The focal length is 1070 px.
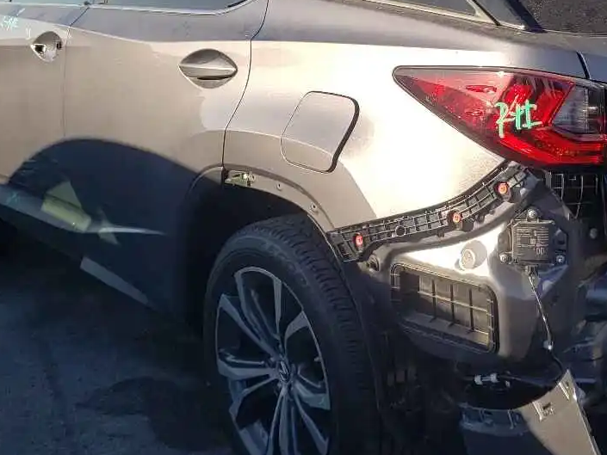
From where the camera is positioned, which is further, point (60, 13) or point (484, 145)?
point (60, 13)

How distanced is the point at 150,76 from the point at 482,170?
1537 mm

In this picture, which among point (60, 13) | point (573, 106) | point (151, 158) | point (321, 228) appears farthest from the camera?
point (60, 13)

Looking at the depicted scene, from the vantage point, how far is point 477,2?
8.49ft

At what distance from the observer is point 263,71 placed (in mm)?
3095

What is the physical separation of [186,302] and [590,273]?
1676 mm

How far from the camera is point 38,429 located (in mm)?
3976

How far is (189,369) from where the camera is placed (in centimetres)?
441

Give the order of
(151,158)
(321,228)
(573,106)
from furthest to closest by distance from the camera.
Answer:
(151,158) > (321,228) > (573,106)

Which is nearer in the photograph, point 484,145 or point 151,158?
point 484,145

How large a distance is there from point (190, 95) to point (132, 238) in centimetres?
73

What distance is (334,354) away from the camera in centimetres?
286

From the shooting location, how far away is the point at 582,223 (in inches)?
95.3

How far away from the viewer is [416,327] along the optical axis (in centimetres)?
265

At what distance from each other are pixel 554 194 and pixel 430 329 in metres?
0.46

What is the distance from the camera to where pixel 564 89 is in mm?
2358

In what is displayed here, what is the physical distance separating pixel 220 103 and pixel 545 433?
1.42 m

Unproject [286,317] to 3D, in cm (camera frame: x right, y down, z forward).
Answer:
(-5, 26, 313)

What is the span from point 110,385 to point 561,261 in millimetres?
2363

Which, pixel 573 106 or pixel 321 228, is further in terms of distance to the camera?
pixel 321 228

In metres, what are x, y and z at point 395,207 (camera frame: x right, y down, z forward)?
(0.23, -0.05, 2.63)

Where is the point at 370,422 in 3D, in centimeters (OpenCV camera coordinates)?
(18, 52, 287)

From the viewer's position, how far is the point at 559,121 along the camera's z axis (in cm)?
237
